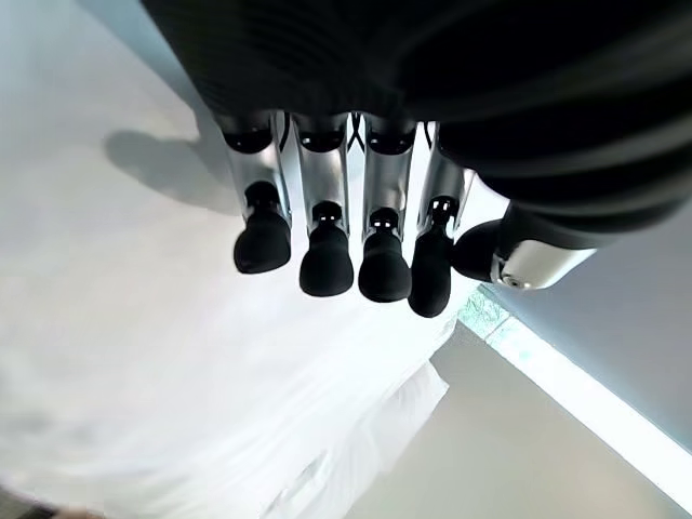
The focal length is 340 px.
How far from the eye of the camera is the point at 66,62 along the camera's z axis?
9.8cm

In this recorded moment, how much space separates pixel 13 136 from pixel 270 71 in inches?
3.66

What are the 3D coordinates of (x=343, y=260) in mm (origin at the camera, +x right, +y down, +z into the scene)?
(-4, -7, 122)

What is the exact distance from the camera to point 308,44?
2.32 inches

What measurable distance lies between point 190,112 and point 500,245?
0.12 meters

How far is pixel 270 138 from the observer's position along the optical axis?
4.22 inches

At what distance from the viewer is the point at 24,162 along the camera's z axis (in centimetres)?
10.6

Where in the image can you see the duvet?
[130, 357]

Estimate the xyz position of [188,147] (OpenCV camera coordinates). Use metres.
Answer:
(-0.066, -0.052, 0.135)

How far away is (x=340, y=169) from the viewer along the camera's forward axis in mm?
124

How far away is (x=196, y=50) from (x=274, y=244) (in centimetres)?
5.8

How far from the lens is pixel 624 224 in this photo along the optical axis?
0.214 ft

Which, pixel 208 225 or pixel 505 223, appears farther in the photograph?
pixel 208 225

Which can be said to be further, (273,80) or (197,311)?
(197,311)

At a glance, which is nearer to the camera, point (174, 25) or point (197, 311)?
point (174, 25)

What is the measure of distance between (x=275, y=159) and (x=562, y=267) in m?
0.09

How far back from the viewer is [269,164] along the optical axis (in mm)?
111

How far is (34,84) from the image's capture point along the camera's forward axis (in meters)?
0.10
